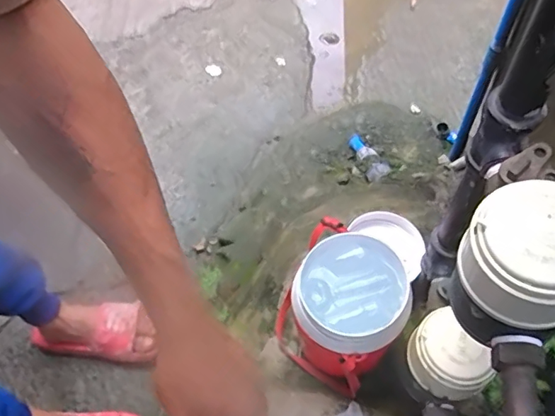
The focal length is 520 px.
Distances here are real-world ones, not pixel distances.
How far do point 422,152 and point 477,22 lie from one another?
1.788 ft

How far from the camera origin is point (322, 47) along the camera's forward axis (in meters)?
1.37

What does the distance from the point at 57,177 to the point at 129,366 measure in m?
0.67

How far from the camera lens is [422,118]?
127.7 centimetres

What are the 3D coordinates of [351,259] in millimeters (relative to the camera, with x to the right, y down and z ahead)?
(78, 55, 542)

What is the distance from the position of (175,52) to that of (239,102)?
287 millimetres

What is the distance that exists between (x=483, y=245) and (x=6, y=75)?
0.30 metres

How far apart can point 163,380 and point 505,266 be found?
234mm

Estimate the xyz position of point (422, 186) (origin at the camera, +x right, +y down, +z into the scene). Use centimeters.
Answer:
(24.9, -3.6, 87.5)

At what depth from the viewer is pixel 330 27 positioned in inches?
55.85

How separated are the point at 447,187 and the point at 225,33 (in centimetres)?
86.5

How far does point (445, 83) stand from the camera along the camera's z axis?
4.324ft

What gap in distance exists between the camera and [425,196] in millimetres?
845

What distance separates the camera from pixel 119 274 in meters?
1.08

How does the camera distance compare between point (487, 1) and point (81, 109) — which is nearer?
point (81, 109)

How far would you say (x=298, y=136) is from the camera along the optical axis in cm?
122.0

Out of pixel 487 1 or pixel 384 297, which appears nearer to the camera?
pixel 384 297

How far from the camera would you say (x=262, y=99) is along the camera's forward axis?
4.267 ft

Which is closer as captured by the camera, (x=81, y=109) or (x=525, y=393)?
(x=525, y=393)

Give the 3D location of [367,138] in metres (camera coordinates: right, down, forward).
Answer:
(0.194, -0.149, 1.125)

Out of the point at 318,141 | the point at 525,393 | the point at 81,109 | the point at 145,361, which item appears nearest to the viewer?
the point at 525,393

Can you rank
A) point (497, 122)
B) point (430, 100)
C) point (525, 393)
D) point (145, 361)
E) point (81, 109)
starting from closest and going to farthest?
point (525, 393) → point (81, 109) → point (497, 122) → point (145, 361) → point (430, 100)

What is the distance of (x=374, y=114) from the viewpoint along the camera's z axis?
123.8 centimetres
